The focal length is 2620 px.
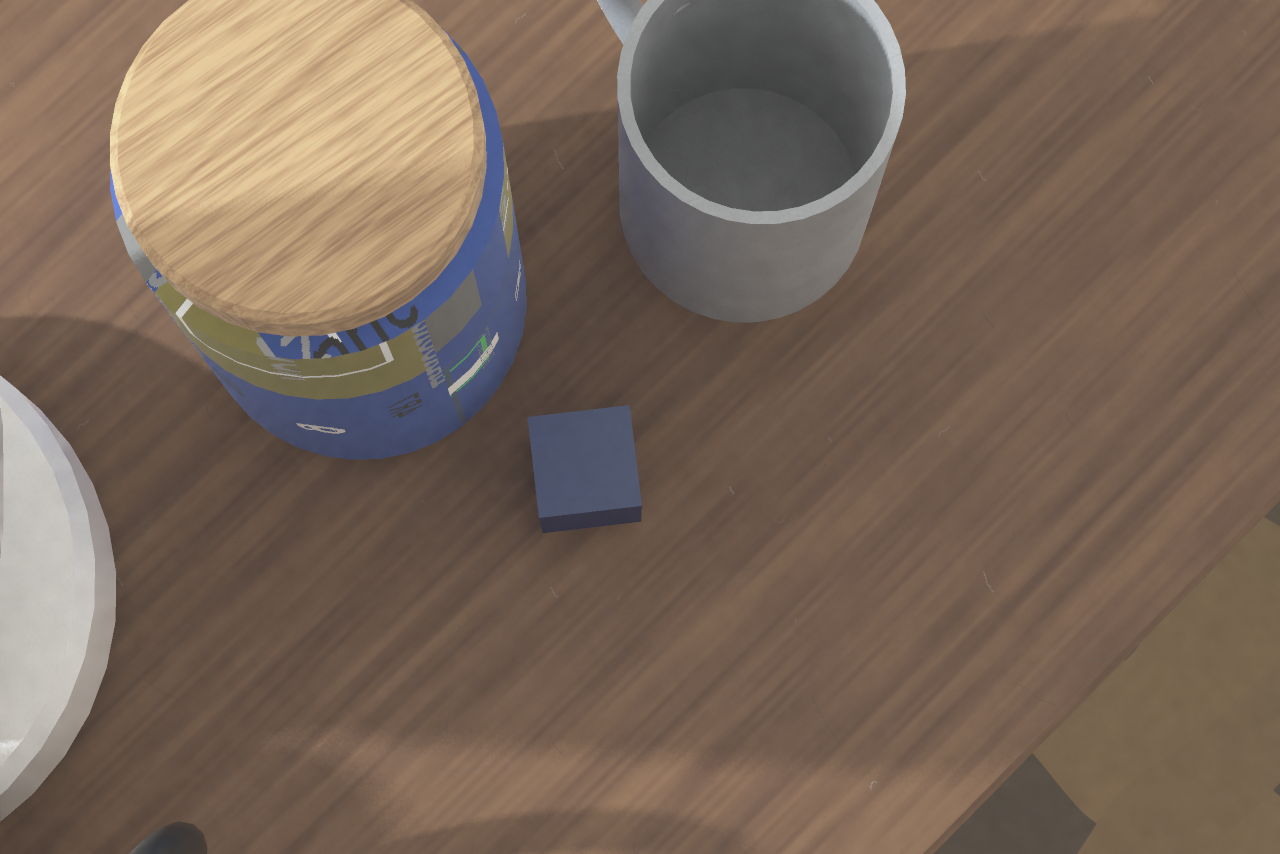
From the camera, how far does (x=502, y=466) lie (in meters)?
0.68

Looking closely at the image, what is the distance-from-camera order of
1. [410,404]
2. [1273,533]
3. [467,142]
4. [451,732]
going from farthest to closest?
[1273,533], [451,732], [410,404], [467,142]

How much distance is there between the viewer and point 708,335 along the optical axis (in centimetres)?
69.0

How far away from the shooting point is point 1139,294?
69.2 cm

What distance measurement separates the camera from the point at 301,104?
54.7cm

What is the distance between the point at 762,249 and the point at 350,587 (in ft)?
0.48

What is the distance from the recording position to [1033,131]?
0.70m

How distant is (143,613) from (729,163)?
19.3cm

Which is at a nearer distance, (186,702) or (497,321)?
(497,321)

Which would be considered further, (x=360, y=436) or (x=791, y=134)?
(x=791, y=134)

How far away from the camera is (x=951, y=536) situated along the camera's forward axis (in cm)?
68.0

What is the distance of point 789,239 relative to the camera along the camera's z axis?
2.002 feet

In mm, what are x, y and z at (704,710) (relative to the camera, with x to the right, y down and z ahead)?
(17, 73, 671)

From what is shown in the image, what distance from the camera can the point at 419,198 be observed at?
54.4 centimetres

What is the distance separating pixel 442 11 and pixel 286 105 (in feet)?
0.55

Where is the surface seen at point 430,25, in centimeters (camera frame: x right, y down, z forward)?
(-4.4, -8.4, 55.1)

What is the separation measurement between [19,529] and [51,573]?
0.01m
